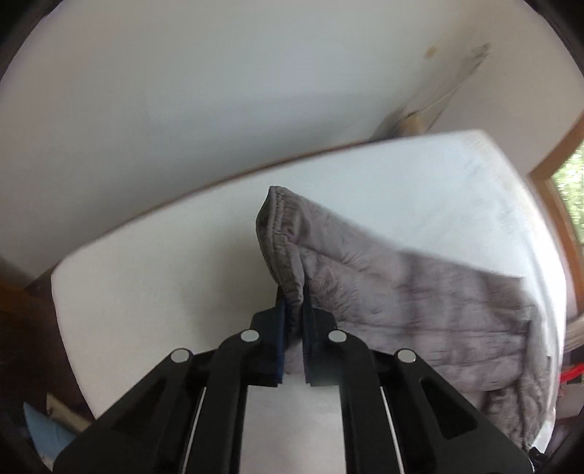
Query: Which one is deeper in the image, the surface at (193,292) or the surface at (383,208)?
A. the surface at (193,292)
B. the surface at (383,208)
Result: B.
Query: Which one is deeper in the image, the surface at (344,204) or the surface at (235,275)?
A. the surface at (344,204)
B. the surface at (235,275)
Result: A.
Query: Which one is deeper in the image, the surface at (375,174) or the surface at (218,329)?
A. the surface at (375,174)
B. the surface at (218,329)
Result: A.
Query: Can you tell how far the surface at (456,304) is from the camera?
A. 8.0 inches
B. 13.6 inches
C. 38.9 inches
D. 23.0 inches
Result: A.
